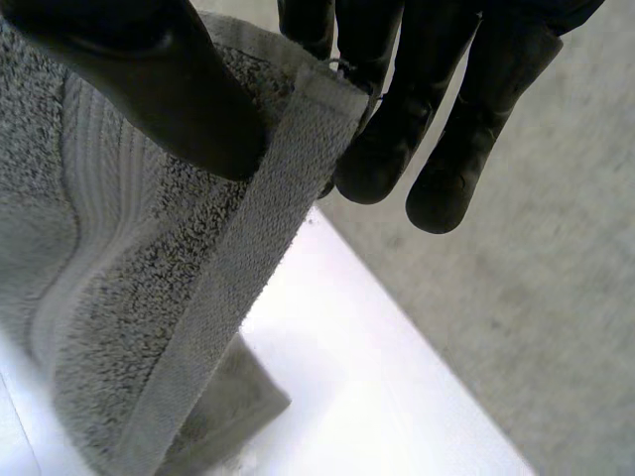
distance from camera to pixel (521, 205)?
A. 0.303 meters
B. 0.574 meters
B
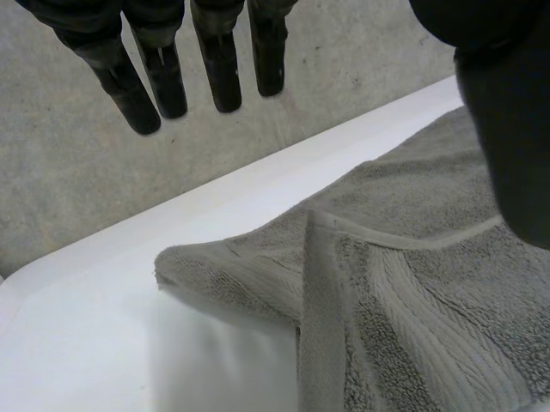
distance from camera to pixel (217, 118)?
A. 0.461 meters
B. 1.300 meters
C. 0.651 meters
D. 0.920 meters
C
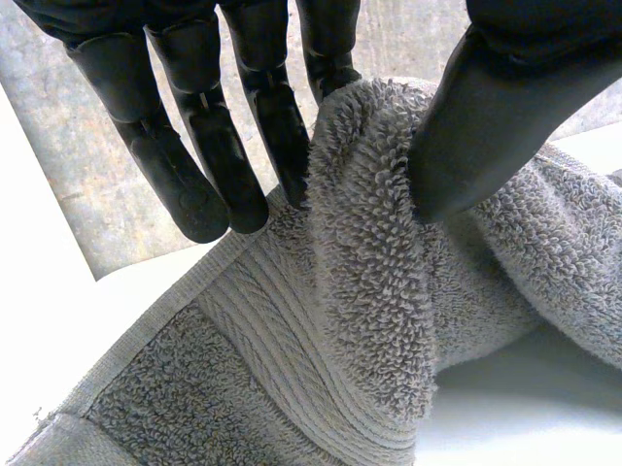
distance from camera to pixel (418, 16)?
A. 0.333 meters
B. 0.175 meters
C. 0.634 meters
C
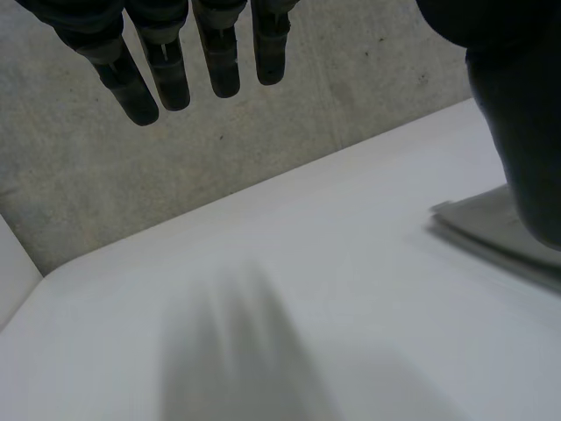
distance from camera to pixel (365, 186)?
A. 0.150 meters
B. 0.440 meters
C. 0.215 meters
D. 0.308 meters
B
